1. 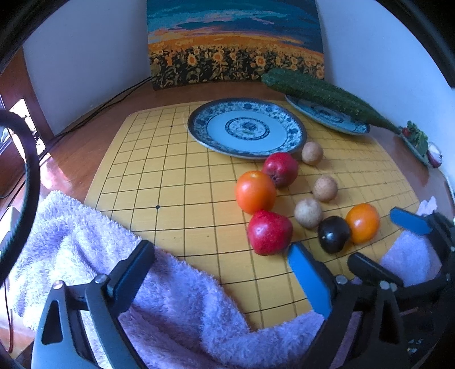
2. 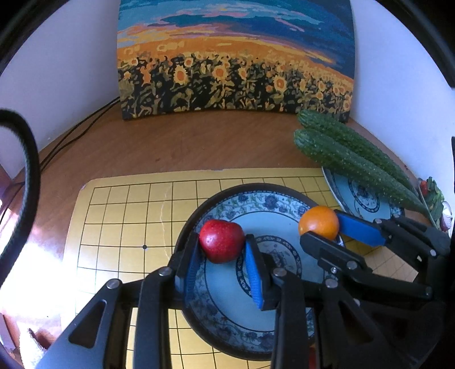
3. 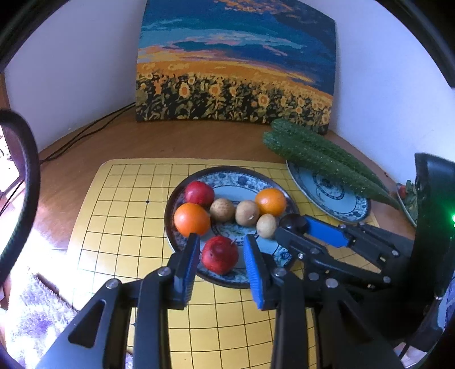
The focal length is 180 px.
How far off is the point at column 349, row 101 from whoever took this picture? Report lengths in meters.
0.364 metres

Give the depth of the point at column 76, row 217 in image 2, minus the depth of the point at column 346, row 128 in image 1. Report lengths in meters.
-0.089 metres

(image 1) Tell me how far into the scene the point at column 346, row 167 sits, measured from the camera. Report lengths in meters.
0.174 metres

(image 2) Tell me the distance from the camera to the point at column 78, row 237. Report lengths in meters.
0.125 metres

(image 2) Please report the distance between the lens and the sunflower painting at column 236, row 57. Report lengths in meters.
0.218 metres

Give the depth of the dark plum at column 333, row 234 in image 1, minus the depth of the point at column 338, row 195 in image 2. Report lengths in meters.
-0.067 metres

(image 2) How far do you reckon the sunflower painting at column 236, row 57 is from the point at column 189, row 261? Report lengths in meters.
0.292 metres

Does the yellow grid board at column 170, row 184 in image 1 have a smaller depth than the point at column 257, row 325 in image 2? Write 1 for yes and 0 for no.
0

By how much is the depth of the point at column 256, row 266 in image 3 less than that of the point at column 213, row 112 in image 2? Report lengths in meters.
0.185 metres

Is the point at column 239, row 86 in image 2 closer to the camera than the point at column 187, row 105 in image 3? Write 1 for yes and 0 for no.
1

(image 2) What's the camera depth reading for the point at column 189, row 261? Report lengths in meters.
0.088 metres

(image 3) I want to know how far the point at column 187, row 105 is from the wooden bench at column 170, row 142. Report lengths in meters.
0.105 metres

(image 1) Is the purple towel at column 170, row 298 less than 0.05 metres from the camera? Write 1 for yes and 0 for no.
0

